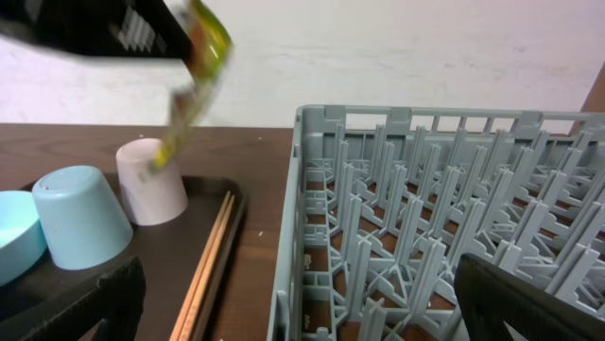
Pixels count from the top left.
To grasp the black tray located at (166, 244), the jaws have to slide left.
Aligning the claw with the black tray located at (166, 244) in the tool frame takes 15 centimeters to the left and 14 centimeters down.
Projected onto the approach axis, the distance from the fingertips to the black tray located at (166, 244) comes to 20 centimeters.
